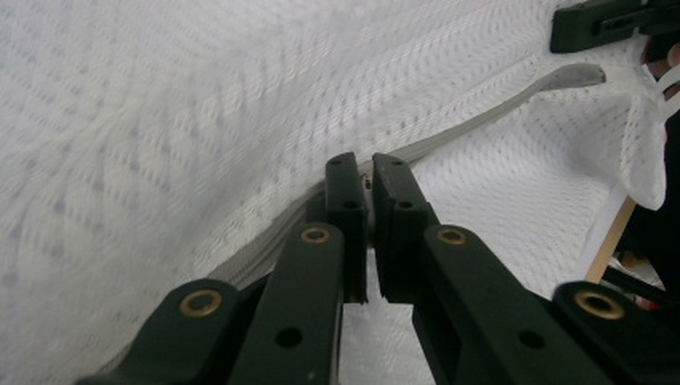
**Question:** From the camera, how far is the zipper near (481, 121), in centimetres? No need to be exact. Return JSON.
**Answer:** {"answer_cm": 17}

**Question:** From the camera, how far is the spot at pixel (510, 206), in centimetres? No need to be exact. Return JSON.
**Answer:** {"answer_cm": 18}

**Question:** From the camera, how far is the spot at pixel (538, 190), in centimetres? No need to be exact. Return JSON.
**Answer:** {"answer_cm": 19}

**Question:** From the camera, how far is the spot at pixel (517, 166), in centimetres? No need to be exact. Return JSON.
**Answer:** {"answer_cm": 18}

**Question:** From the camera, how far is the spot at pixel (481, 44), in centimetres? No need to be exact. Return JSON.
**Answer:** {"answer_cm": 19}

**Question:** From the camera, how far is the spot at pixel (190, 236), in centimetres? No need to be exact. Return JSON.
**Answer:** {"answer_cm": 9}

